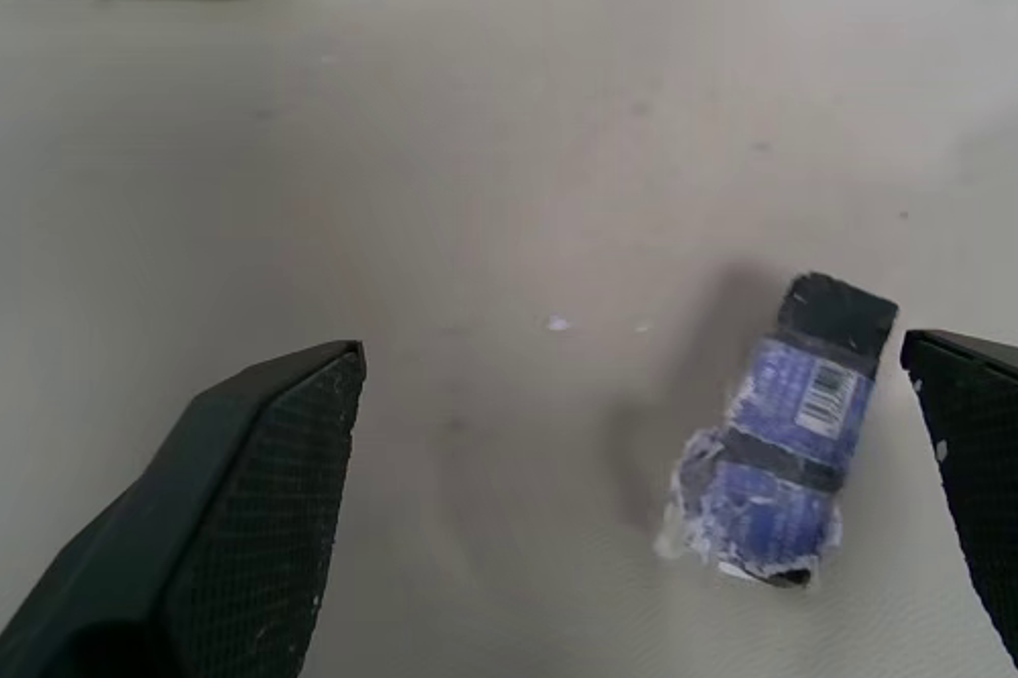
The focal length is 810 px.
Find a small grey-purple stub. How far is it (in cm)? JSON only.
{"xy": [784, 453], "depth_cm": 10.0}
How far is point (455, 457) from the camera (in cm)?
11.2
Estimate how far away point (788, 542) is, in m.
0.095
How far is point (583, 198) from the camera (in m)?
0.129
